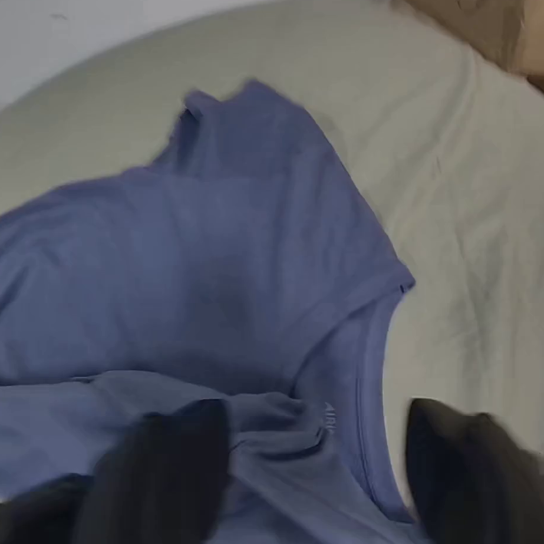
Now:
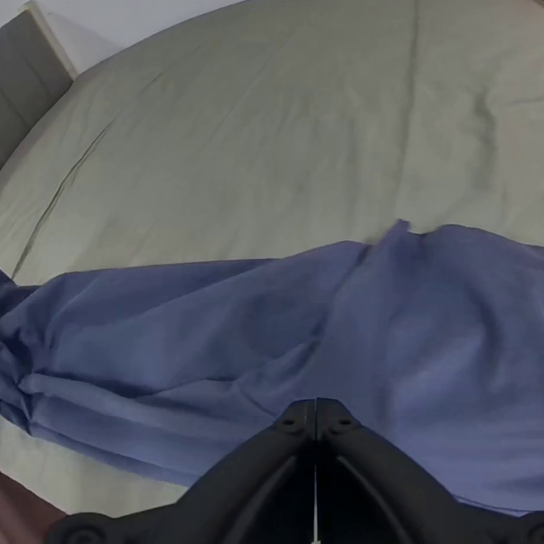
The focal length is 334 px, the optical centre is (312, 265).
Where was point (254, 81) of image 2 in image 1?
[83, 171]
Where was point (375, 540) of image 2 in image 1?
on the gripper
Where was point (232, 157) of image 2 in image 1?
[48, 284]
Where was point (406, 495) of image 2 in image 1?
on the gripper
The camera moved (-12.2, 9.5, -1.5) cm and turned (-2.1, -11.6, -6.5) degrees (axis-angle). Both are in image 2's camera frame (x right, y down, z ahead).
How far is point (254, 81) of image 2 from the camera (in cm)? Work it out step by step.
In image 1: (83, 171)
Lens distortion: too large to triangulate
Depth by eye: about 42.2 cm
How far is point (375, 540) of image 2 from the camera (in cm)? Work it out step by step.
In image 1: it moves with the camera, so can't triangulate
Depth by eye: about 5.8 cm
